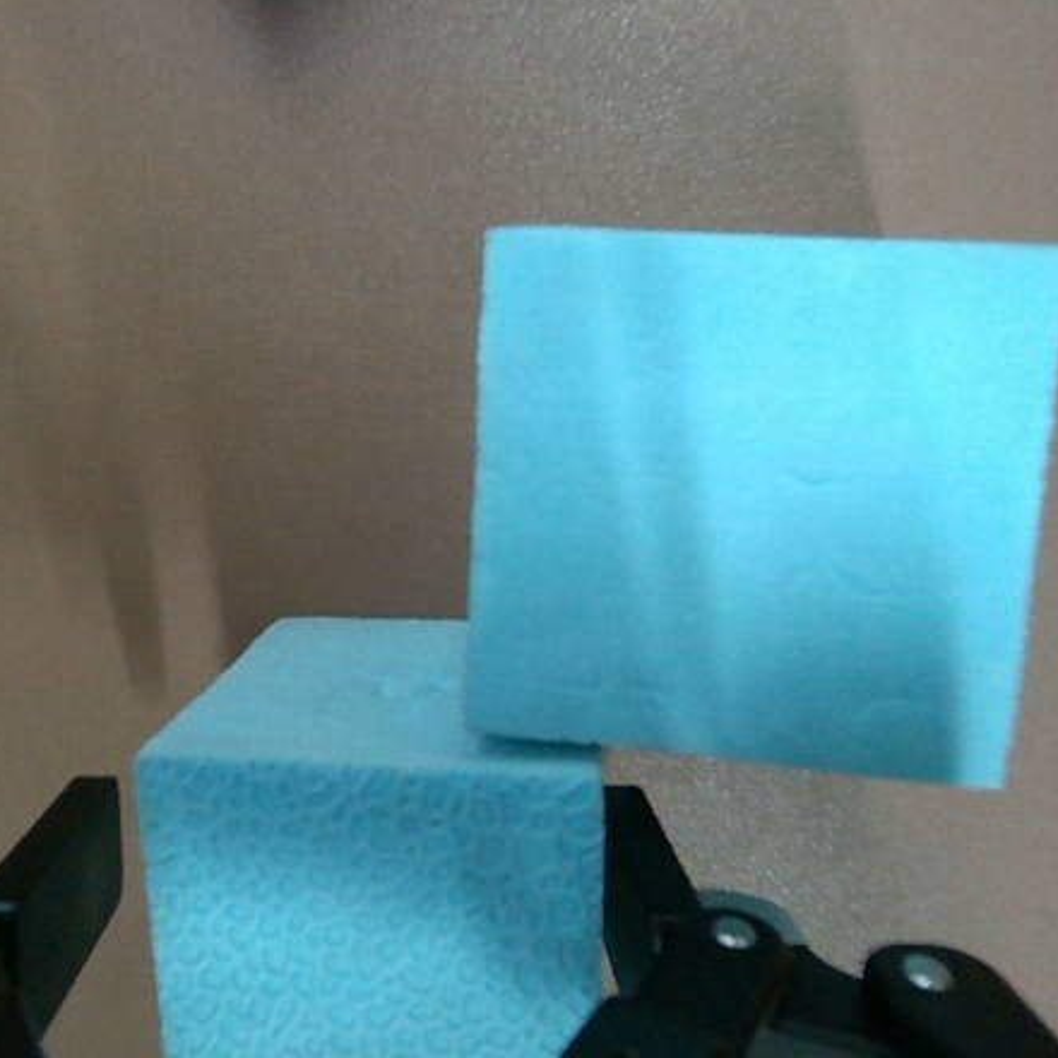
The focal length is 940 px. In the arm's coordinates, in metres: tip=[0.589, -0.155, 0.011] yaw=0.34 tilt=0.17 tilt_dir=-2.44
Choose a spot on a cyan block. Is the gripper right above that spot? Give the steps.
Cyan block: pixel (373, 876)
Going straight down, the gripper lands at: (357, 843)
Offset right in the image ≈ 0.013 m
Offset up in the image ≈ 0.023 m (measured parallel to the ground, though from here the point appears below the landing spot)
Image right, in the arm's axes = (cos(yaw), sin(yaw)) = (cos(0.34), sin(0.34)) = (0.943, 0.333)
Image up, in the arm's axes = (-sin(yaw), cos(yaw)) = (-0.333, 0.943)
Move = offset right × image right + offset up × image up = 0.013 × (0.943, 0.333) + 0.023 × (-0.333, 0.943) = (0.005, 0.026) m
Target = tip + move = (0.589, -0.155) + (0.005, 0.026) = (0.594, -0.129) m
Length of the move = √(0.005² + 0.026²) = 0.026 m
Lined up (within 0.02 m)? 0.026 ≥ 0.02, so no
